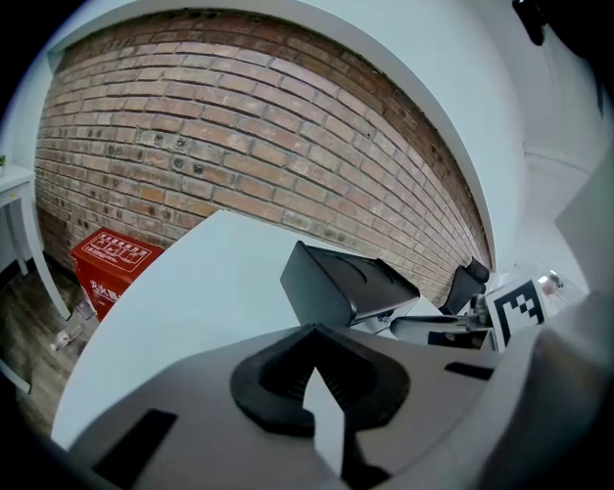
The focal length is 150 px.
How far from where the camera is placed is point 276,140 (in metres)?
0.391

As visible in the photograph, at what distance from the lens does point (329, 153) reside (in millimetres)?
440

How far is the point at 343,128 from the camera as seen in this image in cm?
41.1

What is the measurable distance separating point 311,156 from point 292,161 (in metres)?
0.066

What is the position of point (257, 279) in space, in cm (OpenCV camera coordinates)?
(-8.0, 5.4, 22.5)

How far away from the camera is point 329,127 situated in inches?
15.87

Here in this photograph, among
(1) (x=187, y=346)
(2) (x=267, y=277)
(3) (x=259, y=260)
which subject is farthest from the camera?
(3) (x=259, y=260)

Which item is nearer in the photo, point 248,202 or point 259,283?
point 259,283

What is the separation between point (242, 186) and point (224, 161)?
94 mm

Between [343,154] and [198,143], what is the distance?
1.520 feet

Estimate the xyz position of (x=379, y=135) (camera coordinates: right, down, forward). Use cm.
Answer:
(26.3, -40.6, 43.8)

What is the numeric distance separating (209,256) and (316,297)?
7.42 inches

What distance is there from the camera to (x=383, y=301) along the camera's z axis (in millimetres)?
175

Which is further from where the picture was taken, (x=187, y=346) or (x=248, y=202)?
(x=248, y=202)

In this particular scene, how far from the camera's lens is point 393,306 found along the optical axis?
175 mm

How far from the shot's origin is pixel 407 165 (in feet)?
1.668

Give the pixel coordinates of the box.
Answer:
(338, 281)

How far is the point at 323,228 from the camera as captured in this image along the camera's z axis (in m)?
0.552
